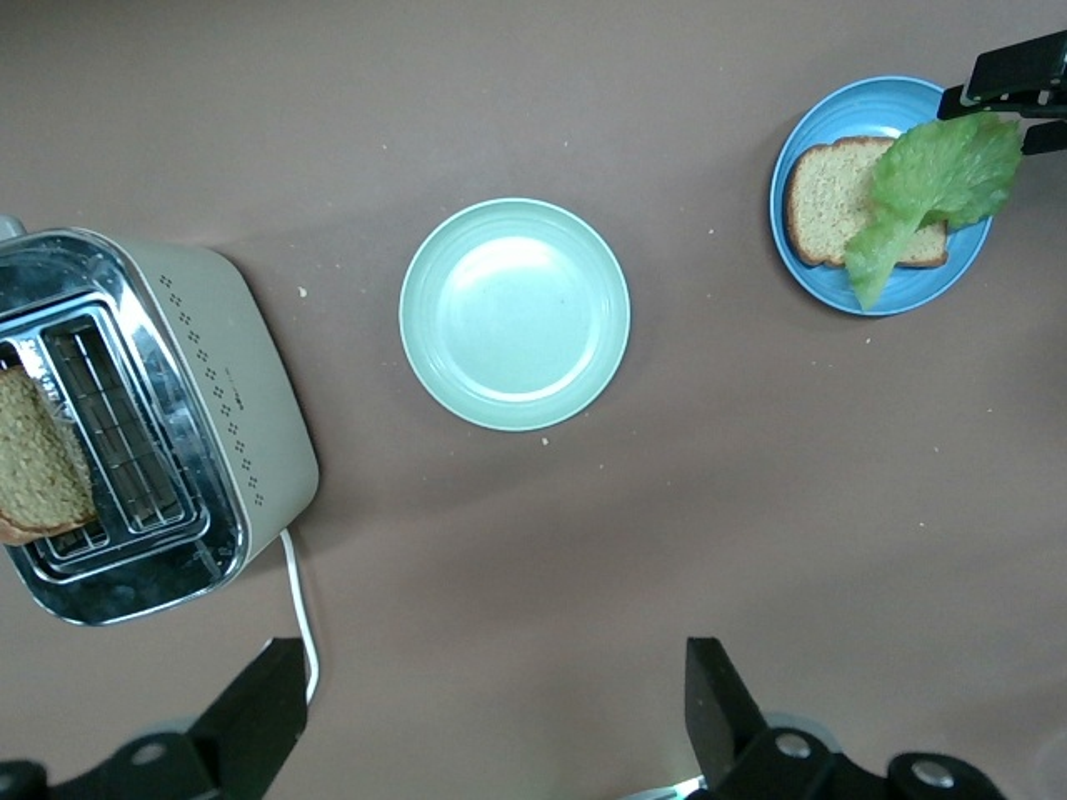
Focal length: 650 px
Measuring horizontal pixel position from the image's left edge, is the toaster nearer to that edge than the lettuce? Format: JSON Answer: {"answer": "yes"}
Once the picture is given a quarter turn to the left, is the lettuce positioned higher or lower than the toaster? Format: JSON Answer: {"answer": "higher"}
